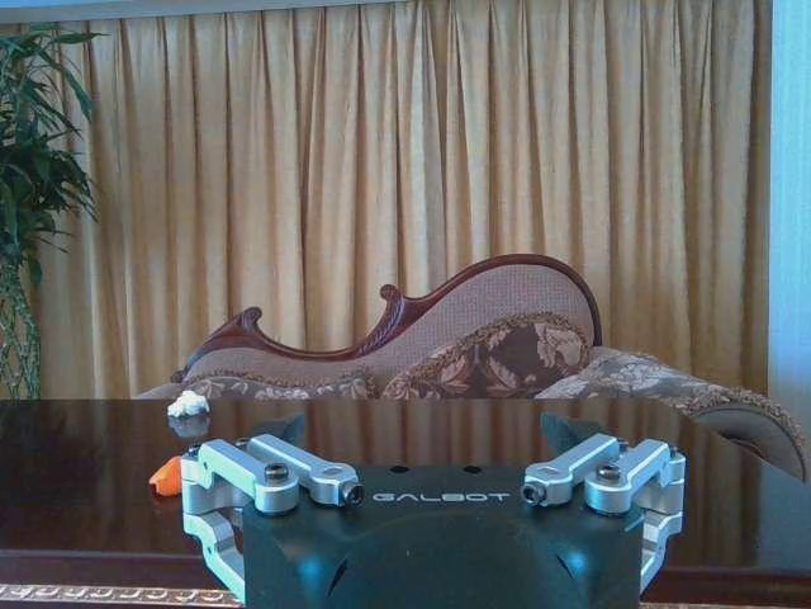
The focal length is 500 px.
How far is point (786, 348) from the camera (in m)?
1.893
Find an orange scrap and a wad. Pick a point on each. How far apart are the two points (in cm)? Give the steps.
Orange scrap: at (166, 476), depth ≈ 46.3 cm
Wad: at (188, 404), depth ≈ 70.7 cm
Gap in the image plane ≈ 8.6 cm
Depth gap = 70.7 − 46.3 = 24.4 cm
Distance = √(gap in the image plane² + depth gap²) = √(8.6² + 24.4²) = 25.9 cm
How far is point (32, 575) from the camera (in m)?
0.374
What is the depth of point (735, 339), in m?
2.406
